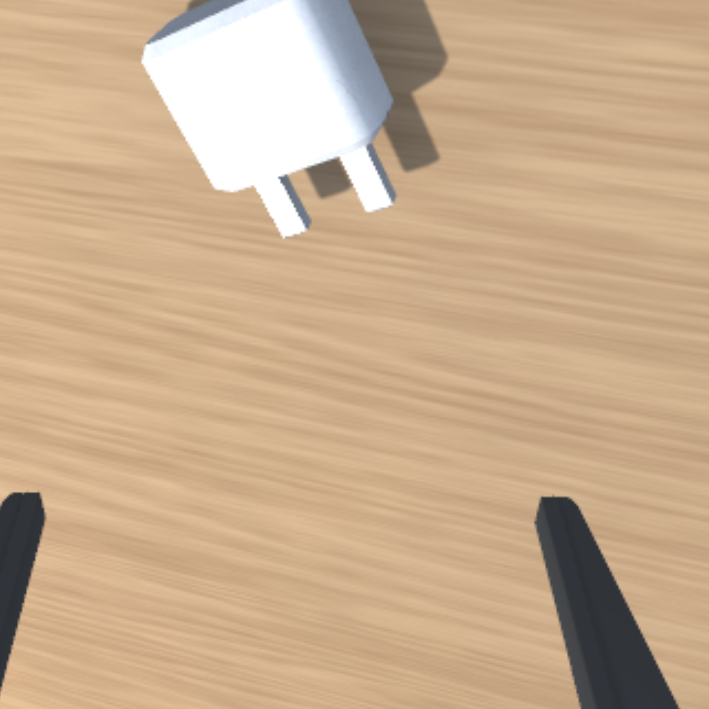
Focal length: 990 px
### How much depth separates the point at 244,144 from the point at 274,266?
0.046 meters.

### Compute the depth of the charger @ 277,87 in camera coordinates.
0.196 meters.

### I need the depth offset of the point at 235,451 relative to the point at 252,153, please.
0.093 meters.

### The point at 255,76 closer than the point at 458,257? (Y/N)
Y.

